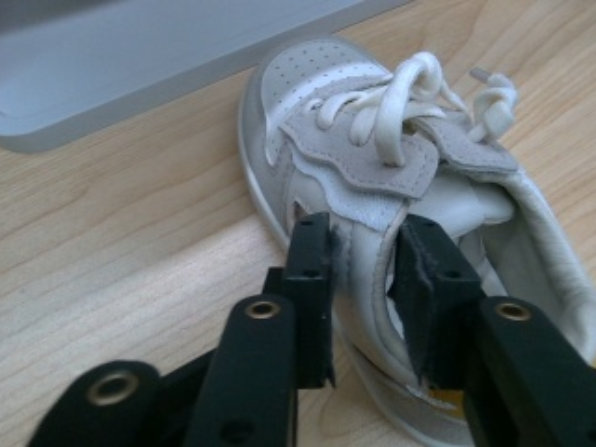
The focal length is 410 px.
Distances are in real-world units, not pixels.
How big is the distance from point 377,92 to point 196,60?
115mm

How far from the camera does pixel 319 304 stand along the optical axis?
0.075 meters

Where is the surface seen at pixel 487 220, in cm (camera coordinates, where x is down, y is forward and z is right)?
(-0.1, 10.2, 4.9)

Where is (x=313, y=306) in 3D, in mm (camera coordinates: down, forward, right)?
(15, 75, 3)

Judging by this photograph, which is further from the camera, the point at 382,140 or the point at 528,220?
the point at 528,220

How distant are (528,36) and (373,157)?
17.5 centimetres

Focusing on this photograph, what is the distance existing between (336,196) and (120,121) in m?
0.136

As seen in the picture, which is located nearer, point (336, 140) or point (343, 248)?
point (343, 248)

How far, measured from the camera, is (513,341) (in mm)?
60

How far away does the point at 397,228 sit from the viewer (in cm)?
8.4

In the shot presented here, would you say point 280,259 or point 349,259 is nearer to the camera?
point 349,259

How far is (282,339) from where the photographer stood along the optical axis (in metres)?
0.064

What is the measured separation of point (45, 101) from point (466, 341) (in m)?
0.193

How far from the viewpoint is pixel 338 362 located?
145mm

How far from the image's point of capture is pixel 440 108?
10.3cm

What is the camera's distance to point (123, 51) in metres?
0.195

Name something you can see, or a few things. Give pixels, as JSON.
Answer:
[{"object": "loose laces", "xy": [414, 88]}]

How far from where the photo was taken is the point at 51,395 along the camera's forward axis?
0.141 meters
